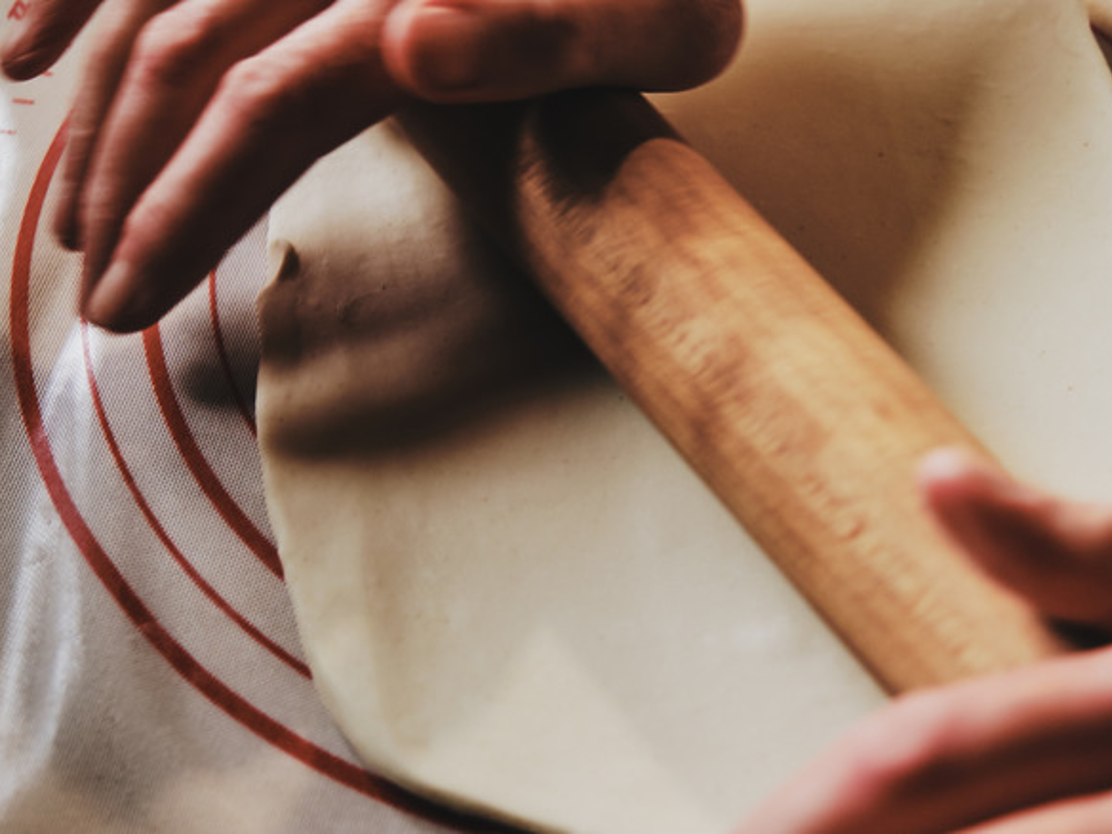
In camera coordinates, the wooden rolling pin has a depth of 34 cm.
